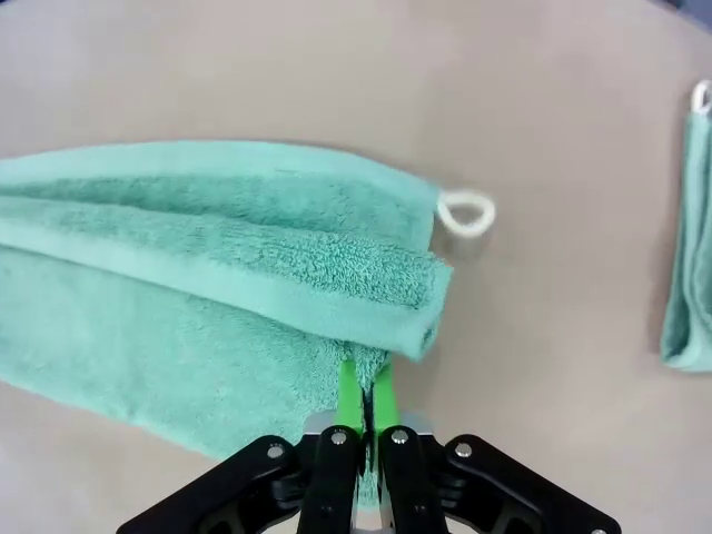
I wonder if pixel (175, 457) is further away from the camera than pixel (491, 141). Yes or no? Yes
Quick check: how far is pixel (172, 384) from pixel (257, 241)? Give it in centimetres. Roughly is fine. ~10 centimetres
At what distance from the camera does pixel (257, 241) appear? Give it in centimetres. Roughly is fine. Somewhere near 17 centimetres.
How far from the camera would you say pixel (458, 494) is? Give it in centimetres. Roughly is fine. About 9 centimetres from the camera.
Distance of pixel (172, 384) from the lens? Give it in centimetres. Roughly is fine. 21 centimetres or so.
the depth at pixel (181, 434)? Give it in centimetres. Roughly is fine. 21 centimetres, roughly.
What distance is pixel (154, 146) from the camera at? Give it in centimetres. Roughly is fine. Its depth is about 19 centimetres.
